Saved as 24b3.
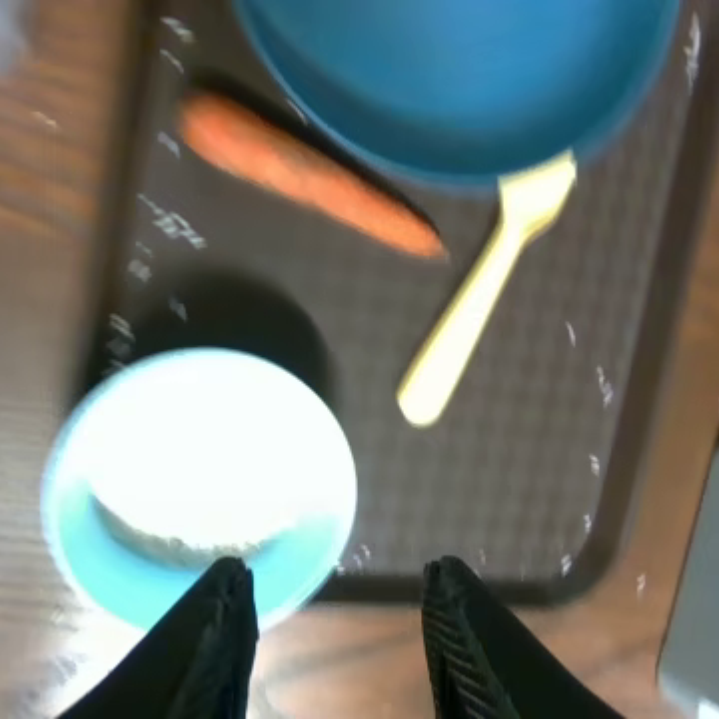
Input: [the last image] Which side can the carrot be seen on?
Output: Left.
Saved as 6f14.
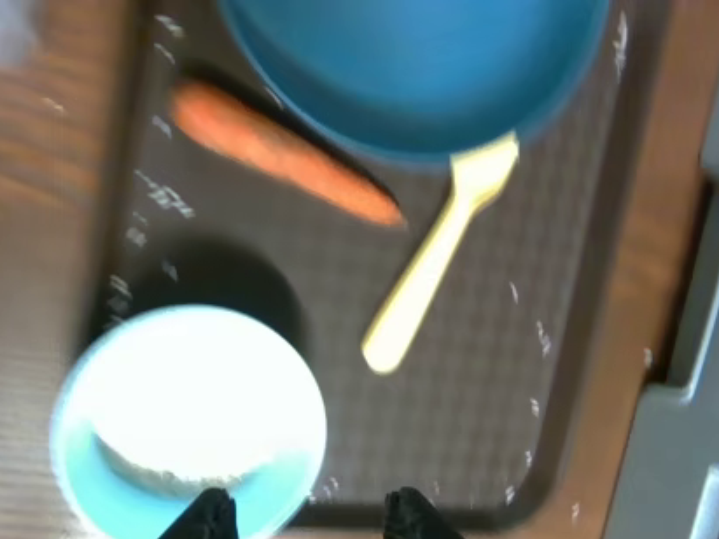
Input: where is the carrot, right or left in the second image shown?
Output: Left.
